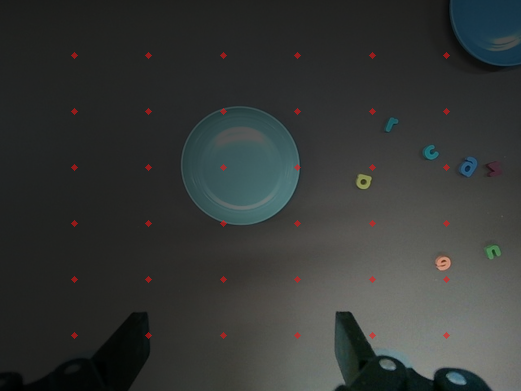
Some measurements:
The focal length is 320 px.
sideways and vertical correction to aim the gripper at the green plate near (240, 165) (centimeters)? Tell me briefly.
Roughly 2.9 cm to the left and 8.6 cm up.
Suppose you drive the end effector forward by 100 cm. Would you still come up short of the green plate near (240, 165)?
Nope.
